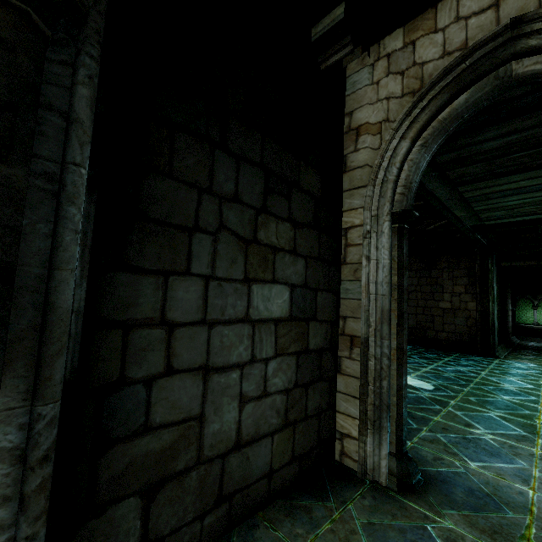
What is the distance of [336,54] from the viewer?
127 inches

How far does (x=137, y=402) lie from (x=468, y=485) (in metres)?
3.64

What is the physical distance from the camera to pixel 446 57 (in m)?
2.91

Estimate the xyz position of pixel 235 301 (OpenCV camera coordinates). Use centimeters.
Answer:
(-31, 27, 238)

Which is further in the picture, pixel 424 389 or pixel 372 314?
pixel 424 389

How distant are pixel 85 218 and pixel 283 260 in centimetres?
185

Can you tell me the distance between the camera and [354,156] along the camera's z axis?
361cm

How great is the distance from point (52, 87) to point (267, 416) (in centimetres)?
273

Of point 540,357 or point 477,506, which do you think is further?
point 540,357

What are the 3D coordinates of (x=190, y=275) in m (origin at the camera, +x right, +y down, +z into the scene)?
(-0.62, 0.04, 2.08)

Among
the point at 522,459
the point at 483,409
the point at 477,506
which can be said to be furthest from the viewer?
the point at 483,409

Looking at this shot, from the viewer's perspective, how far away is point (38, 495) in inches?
38.3

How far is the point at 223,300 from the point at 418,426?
4.16m

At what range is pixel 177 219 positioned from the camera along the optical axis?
2025 millimetres

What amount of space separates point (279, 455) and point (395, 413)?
1402 millimetres

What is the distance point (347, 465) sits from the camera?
3256 millimetres

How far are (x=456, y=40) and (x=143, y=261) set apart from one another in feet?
12.5

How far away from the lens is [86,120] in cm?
111

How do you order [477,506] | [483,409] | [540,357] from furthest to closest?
[540,357], [483,409], [477,506]

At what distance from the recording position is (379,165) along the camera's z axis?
3281 mm

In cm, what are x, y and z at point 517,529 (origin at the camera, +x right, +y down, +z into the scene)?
(222, 233, 244)

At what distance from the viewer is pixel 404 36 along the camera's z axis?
3277 mm

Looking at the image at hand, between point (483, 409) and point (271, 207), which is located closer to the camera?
point (271, 207)
